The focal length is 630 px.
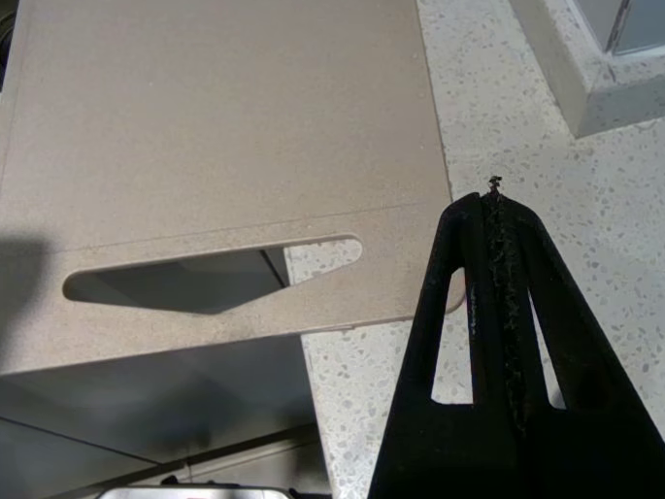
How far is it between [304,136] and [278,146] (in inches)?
0.60

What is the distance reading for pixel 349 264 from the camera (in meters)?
0.320

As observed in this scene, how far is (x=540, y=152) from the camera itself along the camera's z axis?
13.00 inches

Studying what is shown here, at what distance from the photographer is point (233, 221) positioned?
34.0cm

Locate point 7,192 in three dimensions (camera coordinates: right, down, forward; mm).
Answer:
(-173, -31, 369)

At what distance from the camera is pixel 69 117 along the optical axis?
38.4 centimetres

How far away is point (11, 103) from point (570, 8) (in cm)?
32.2

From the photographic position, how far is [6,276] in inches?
13.78

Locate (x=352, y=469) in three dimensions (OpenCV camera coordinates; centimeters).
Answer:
(1.0, 9.8, 28.1)

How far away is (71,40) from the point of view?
40.9 centimetres

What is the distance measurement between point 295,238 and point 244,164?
0.055 meters

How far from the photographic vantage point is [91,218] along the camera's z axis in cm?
35.4

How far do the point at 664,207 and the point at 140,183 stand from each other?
28.0 cm

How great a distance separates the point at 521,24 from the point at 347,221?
0.538 feet

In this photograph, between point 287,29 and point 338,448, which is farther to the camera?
point 287,29

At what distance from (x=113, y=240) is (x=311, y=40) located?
161mm

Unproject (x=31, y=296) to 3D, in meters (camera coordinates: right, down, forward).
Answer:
(-0.150, 0.024, 0.345)

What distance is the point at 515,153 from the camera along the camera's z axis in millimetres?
333

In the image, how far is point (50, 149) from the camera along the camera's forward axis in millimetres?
377
